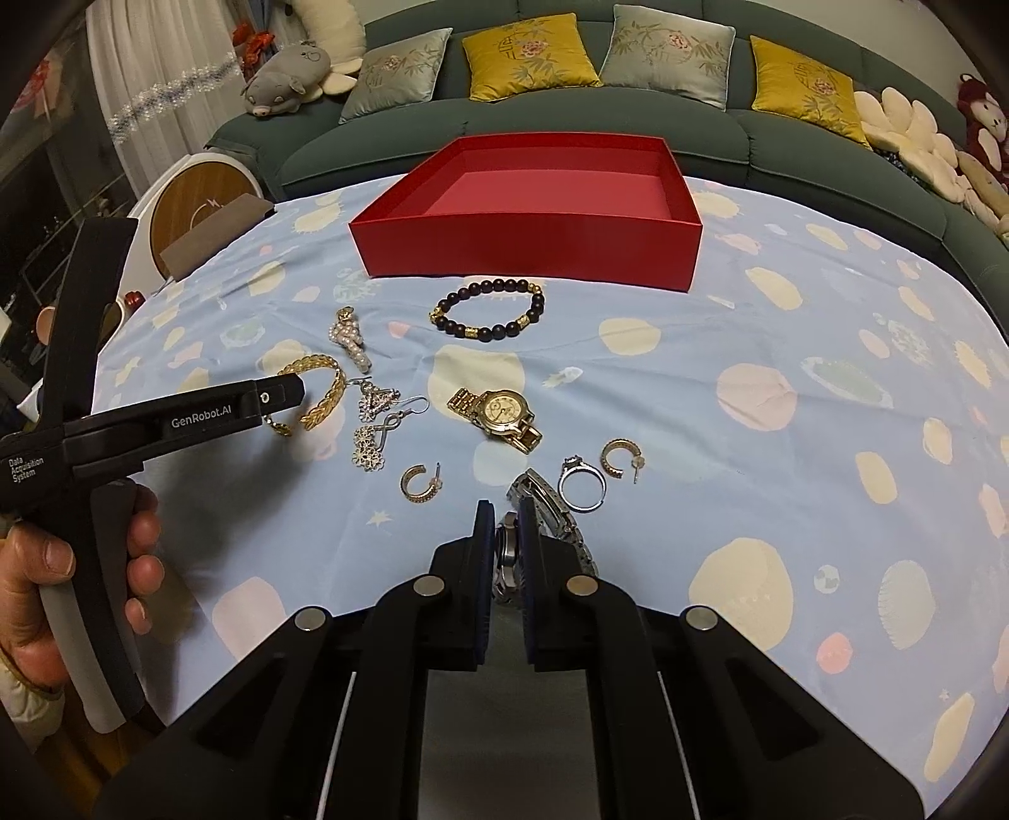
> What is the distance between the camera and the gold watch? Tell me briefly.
Around 17.2 centimeters.
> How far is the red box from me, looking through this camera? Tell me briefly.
34.6 centimeters or so.
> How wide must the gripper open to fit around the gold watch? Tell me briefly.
Just about 2.3 centimeters.
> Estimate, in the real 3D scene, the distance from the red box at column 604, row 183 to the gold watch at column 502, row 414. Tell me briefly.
Looks like 31.2 centimeters.
